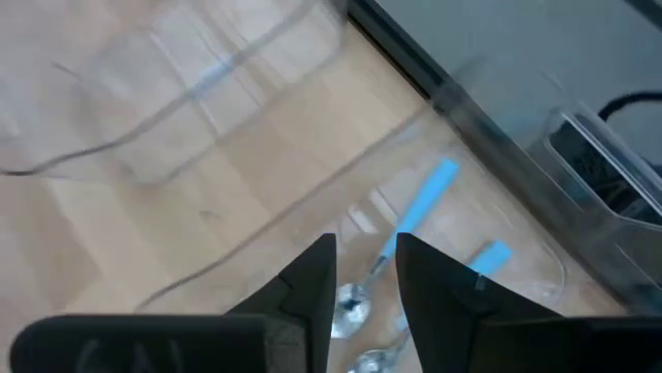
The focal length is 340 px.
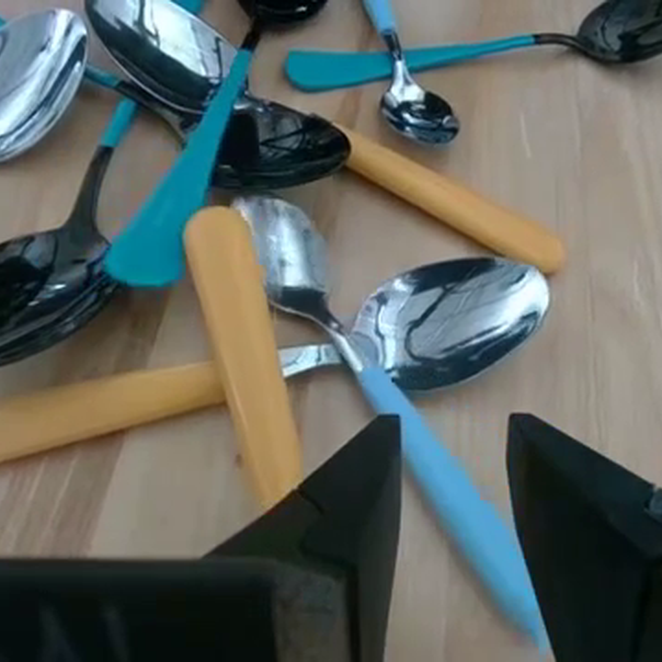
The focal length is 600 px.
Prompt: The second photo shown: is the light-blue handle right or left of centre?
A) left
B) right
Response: B

